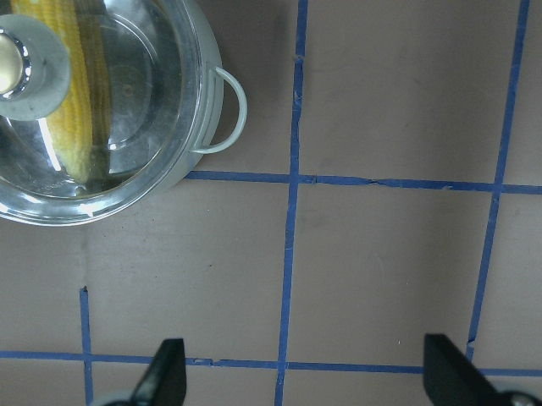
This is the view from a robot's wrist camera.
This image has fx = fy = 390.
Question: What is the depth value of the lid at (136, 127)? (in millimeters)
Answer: about 400 millimetres

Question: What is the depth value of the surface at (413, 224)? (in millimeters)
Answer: about 463 millimetres

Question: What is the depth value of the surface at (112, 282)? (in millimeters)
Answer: about 475 millimetres

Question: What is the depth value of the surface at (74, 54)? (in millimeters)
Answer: about 347 millimetres

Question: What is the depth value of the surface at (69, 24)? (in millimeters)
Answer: about 341 millimetres

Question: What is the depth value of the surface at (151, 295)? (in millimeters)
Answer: about 478 millimetres

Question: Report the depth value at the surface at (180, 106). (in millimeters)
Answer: about 315 millimetres

